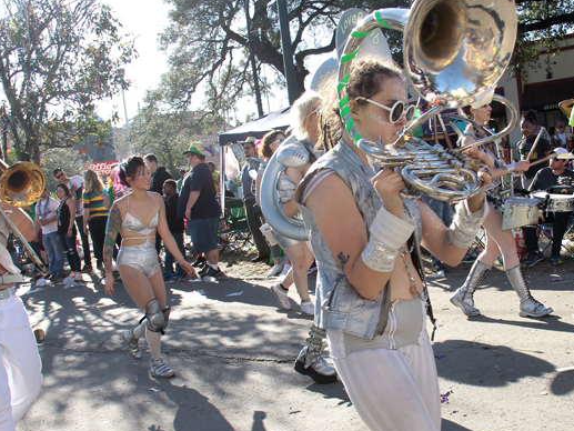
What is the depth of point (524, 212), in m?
4.215
